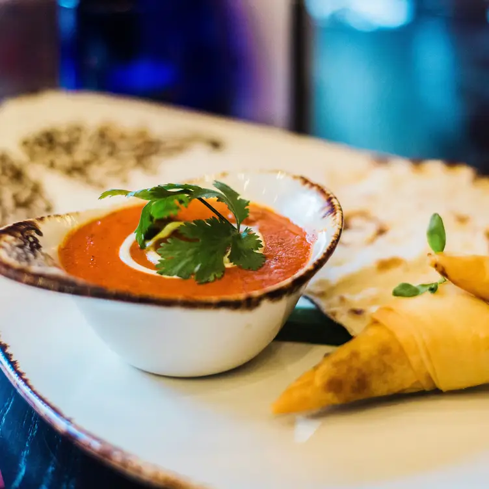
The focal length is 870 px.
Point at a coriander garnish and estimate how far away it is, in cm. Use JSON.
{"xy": [198, 231], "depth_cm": 26.4}
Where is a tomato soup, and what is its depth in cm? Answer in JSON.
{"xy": [142, 277], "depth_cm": 25.9}
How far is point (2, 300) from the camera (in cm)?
30.4
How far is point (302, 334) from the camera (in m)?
0.289
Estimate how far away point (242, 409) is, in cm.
25.4
